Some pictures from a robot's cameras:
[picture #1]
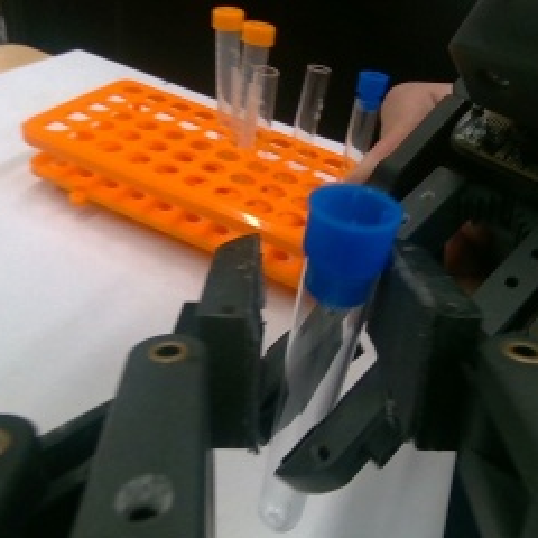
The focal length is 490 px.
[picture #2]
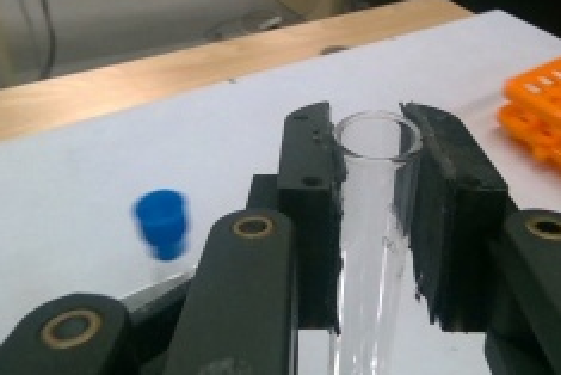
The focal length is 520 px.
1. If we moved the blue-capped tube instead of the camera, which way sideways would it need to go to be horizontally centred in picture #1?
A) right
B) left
B)
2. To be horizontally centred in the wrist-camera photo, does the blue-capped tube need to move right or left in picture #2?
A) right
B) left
A)
